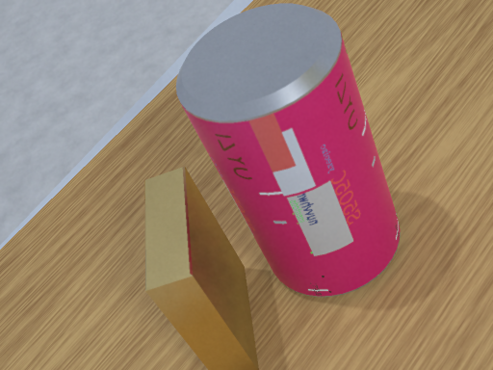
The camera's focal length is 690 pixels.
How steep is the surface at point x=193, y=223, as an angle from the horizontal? around 89 degrees
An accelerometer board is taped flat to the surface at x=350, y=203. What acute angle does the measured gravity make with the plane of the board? around 0 degrees
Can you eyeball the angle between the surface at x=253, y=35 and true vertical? around 90 degrees
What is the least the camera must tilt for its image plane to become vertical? around 43 degrees
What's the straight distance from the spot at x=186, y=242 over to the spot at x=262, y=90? around 7 cm
